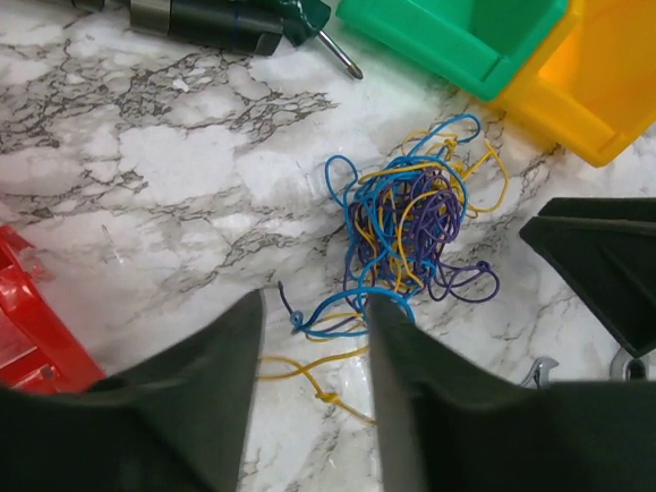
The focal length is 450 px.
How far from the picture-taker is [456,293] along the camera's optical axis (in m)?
0.30

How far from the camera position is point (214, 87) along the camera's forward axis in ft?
0.80

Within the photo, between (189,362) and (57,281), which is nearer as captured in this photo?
(189,362)

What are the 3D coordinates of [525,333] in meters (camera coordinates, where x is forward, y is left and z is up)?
(0.327, -0.147, -0.066)

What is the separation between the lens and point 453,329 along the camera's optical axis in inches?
11.74

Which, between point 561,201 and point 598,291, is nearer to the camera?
point 598,291

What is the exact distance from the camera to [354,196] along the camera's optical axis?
268 millimetres

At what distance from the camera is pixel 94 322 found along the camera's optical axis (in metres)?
0.21

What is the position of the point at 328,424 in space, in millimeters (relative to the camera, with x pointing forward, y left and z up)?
(253, 0, -102)

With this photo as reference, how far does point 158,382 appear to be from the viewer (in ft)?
0.24

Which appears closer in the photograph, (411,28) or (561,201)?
(411,28)

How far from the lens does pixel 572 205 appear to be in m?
0.28

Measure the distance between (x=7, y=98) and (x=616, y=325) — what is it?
1.001 feet

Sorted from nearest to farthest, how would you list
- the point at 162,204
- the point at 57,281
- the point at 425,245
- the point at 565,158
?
1. the point at 57,281
2. the point at 162,204
3. the point at 425,245
4. the point at 565,158

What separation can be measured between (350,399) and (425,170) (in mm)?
139

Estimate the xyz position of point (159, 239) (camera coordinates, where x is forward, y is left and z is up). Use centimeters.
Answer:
(22.4, 8.5, 0.3)

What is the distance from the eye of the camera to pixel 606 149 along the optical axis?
1.075 ft

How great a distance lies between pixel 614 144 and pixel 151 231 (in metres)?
0.33

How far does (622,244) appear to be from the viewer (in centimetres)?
20.8

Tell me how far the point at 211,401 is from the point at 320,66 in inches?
9.38

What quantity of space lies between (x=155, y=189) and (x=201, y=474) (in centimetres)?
17.9

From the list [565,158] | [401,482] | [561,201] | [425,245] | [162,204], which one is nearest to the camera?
[401,482]

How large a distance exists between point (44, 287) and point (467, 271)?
250mm
